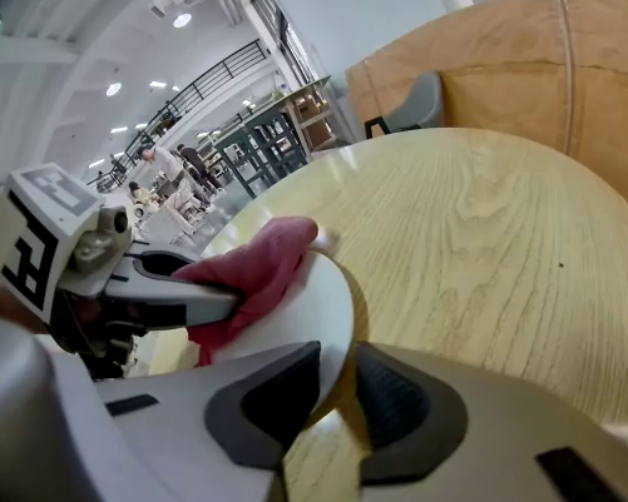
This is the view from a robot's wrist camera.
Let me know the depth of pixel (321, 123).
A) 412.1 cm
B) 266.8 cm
B
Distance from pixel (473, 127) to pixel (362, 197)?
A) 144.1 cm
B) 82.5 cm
B
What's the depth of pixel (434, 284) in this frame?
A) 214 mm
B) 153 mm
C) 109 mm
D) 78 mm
C
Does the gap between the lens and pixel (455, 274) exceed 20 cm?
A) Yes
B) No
B
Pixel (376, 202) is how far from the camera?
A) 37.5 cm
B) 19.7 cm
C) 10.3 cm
B
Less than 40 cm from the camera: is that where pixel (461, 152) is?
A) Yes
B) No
A
